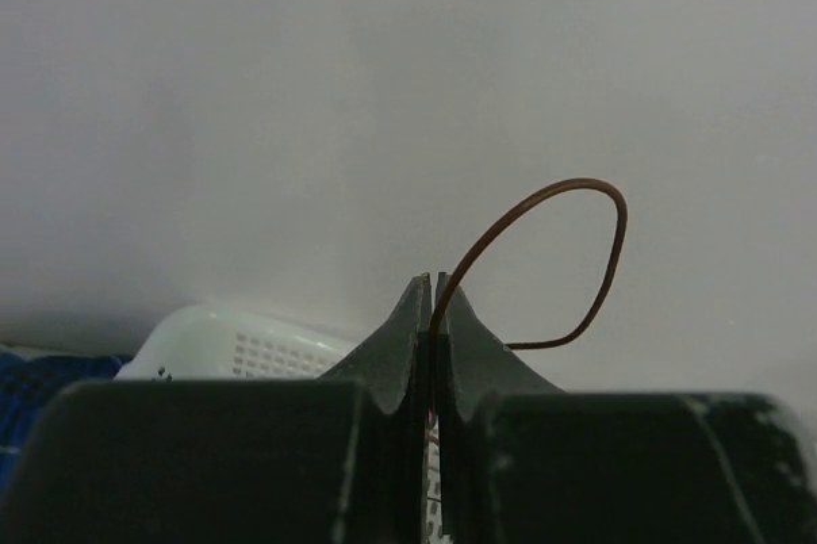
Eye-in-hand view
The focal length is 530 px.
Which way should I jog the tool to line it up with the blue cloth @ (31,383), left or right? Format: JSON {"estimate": "left"}
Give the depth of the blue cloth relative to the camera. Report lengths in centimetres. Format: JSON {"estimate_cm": 33.4}
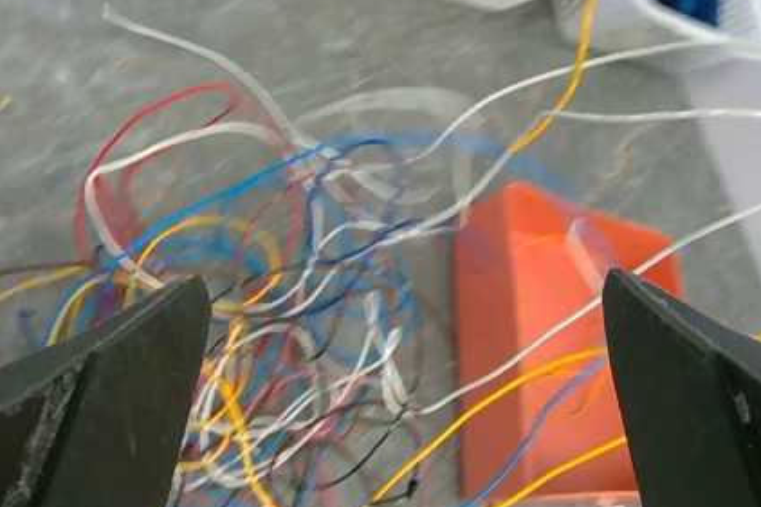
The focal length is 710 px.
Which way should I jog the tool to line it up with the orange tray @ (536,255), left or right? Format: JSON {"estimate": "right"}
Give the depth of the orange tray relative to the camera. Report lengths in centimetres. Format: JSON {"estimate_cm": 54.5}
